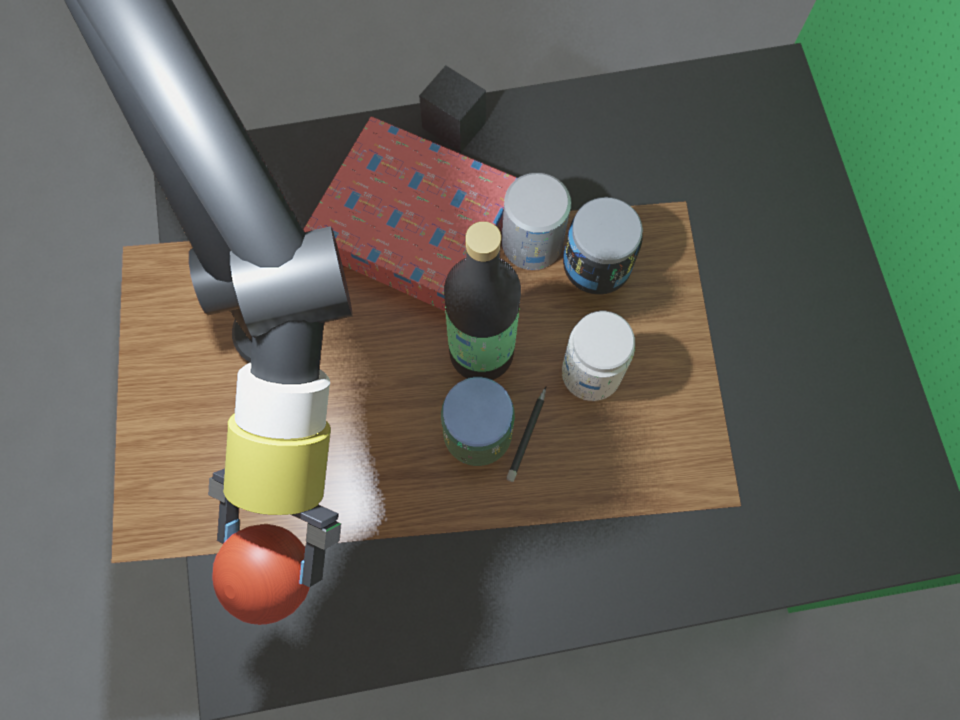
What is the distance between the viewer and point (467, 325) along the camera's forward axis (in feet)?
2.96

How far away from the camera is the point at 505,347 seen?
98.2 cm

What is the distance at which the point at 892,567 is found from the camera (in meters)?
1.00

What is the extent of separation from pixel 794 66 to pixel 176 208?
32.85 inches

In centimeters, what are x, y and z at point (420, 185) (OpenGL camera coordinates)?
(-7.1, 20.7, -109.1)

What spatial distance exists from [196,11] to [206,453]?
1.39 meters

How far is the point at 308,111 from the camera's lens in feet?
6.49

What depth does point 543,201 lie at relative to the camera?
1021 mm

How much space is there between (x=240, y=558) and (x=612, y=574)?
45.0 centimetres

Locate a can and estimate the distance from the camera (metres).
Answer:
(535, 220), 1.013 metres

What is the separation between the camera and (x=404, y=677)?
96.7 centimetres

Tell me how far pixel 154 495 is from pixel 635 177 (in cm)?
68.8

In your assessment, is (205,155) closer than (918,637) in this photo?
Yes

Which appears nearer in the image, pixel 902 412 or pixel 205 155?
pixel 205 155

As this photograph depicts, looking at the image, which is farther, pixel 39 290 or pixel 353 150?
pixel 39 290

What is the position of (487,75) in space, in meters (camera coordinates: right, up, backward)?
(0.016, 0.621, -2.009)

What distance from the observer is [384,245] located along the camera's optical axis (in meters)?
1.07

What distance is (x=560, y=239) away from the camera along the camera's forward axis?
1.06m

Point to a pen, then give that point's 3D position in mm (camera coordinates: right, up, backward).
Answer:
[526, 437], at (52, -87, -1039)
